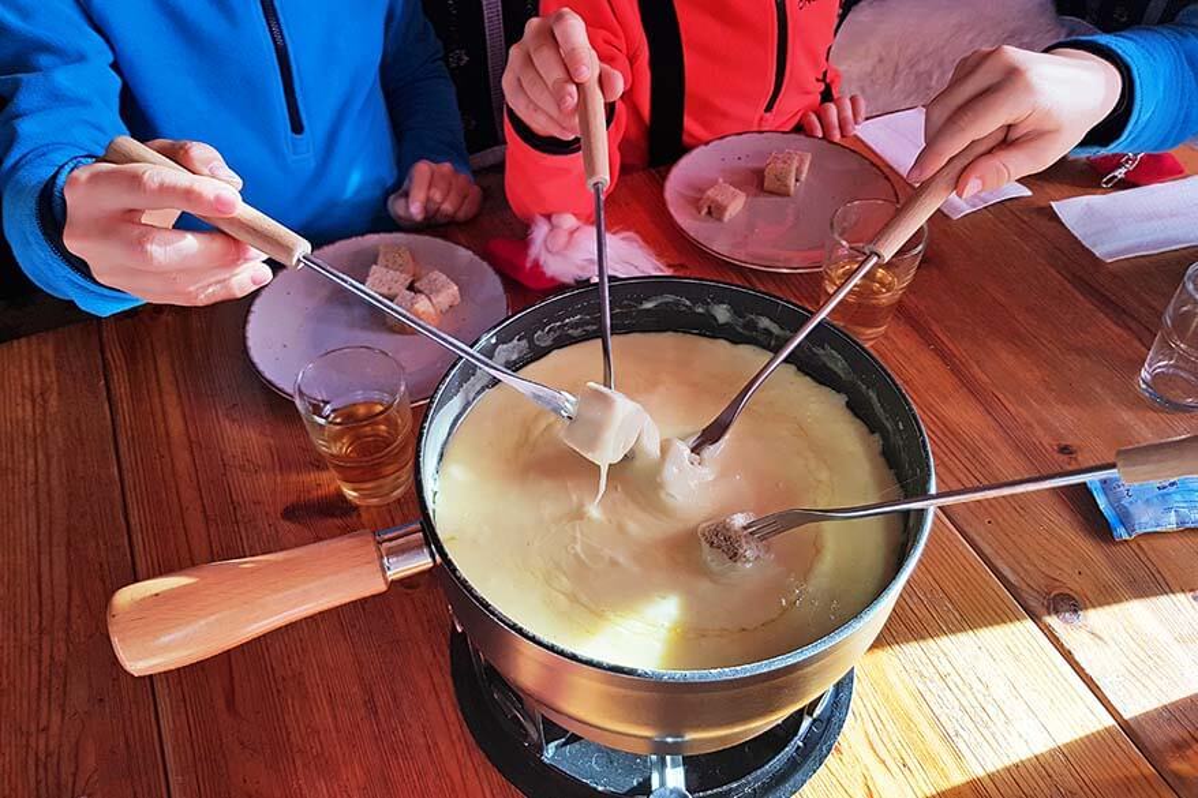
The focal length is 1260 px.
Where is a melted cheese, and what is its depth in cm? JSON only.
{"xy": [661, 505], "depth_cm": 56.8}
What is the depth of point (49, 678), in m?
0.58
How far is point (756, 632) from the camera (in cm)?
52.6
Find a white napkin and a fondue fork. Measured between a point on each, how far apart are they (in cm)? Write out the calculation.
White napkin: pixel (909, 145), depth ≈ 89.1 cm
Fondue fork: pixel (304, 259), depth ≈ 50.8 cm
Gap across the image ≈ 36.0 cm
Depth gap = 89.1 - 50.8 = 38.3 cm
Straight-line distance = sqrt(gap across the image^2 + depth gap^2) = sqrt(36.0^2 + 38.3^2) = 52.6 cm
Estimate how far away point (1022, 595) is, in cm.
60.9
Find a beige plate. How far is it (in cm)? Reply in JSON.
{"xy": [352, 321], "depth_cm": 75.6}
